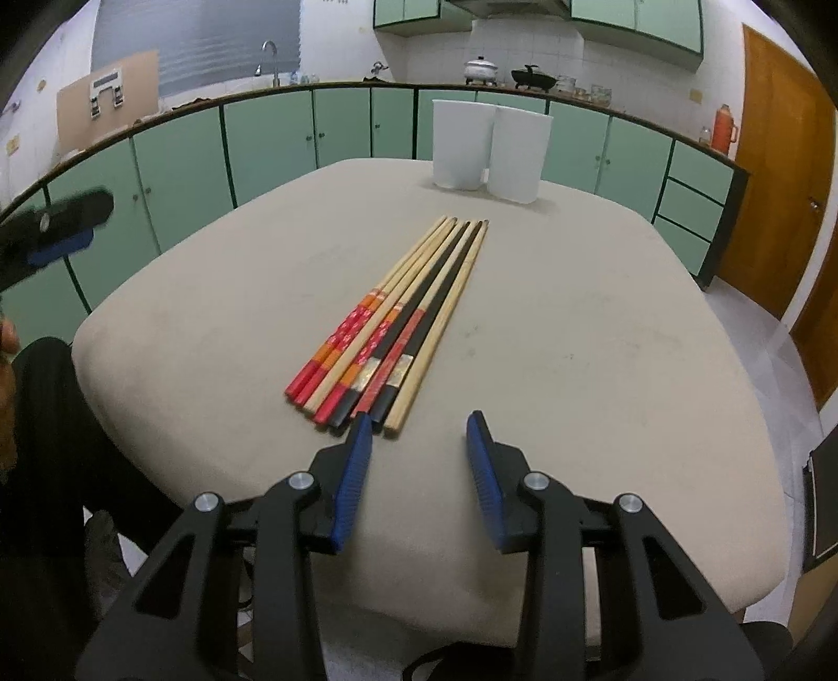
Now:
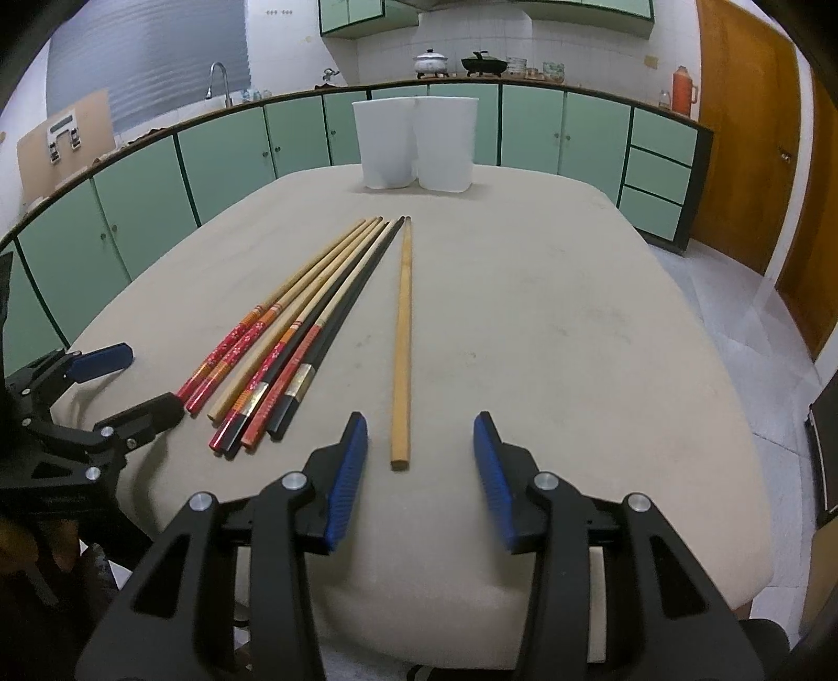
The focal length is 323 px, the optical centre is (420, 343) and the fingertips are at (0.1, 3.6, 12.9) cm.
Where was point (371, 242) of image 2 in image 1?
[456, 240]
